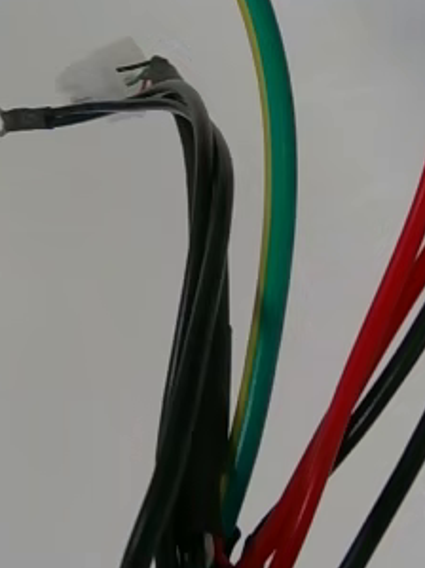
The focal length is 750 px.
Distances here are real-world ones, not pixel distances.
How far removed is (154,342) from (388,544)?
5.52 inches

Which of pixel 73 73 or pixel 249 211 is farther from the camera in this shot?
pixel 73 73

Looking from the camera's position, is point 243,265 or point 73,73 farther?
point 73,73

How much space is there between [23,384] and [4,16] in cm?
20.7

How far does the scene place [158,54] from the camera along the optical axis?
37.0cm

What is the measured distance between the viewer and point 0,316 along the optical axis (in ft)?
1.347

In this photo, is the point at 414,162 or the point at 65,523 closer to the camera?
the point at 414,162

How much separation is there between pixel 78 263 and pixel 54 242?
2.0cm

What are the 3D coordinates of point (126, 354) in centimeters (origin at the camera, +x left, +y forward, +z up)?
(4.3, 37.2, -3.5)

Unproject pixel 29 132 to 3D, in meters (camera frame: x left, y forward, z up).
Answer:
(0.100, 0.406, 0.083)

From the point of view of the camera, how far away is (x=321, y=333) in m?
0.326

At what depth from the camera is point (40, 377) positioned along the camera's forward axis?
0.397 metres

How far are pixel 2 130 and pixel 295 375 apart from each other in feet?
0.695

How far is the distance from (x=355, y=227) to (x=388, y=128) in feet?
0.145

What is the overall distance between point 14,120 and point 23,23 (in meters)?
0.055

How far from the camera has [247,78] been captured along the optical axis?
0.347 metres

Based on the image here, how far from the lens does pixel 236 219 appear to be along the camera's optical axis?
1.136 feet

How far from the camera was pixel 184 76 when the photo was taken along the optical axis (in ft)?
1.187

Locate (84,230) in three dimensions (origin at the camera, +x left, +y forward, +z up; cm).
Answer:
(6.6, 38.7, 2.8)

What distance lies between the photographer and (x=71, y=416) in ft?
1.268

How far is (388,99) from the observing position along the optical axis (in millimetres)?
317
